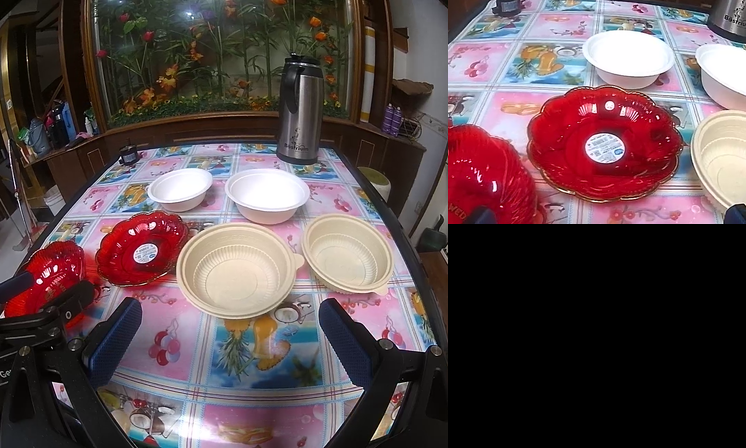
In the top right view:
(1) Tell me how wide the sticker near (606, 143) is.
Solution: About 4.6 centimeters.
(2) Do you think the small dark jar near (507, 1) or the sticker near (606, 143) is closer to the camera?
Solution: The sticker, it seems.
